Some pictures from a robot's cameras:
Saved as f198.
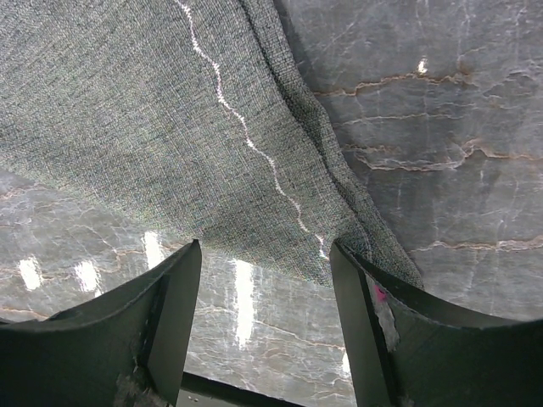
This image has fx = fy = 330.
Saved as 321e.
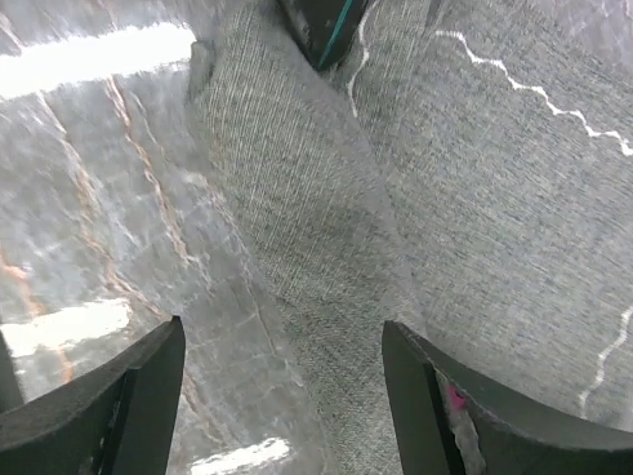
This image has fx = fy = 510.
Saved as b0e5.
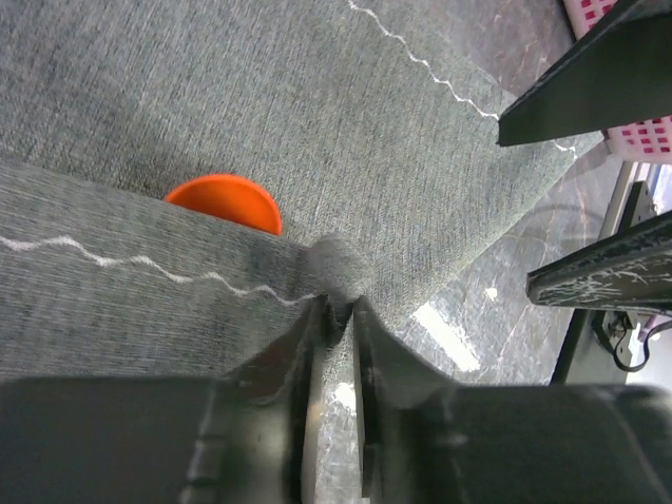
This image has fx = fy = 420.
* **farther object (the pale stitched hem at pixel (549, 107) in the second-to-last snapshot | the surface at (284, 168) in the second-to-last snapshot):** The pale stitched hem at pixel (549, 107) in the second-to-last snapshot.
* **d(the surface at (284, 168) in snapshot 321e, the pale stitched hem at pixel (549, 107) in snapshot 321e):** 134 millimetres.
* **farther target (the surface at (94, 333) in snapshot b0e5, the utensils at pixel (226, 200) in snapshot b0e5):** The utensils at pixel (226, 200) in snapshot b0e5.
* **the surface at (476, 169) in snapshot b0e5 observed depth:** 262 millimetres.
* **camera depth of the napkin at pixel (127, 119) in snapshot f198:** 146 millimetres.
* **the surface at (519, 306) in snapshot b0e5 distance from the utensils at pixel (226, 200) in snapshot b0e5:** 236 millimetres.
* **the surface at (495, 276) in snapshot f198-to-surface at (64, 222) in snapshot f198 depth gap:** 55 millimetres.
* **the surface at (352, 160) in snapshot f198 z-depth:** 133 millimetres.
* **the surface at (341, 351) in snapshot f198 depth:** 187 millimetres.
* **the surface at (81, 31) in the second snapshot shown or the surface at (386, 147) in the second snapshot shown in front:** The surface at (81, 31) in the second snapshot shown.
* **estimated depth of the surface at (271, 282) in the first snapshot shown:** 176 millimetres.
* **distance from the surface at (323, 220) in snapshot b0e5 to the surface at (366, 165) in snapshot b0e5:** 40 millimetres.
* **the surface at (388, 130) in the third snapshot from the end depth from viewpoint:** 124 millimetres.
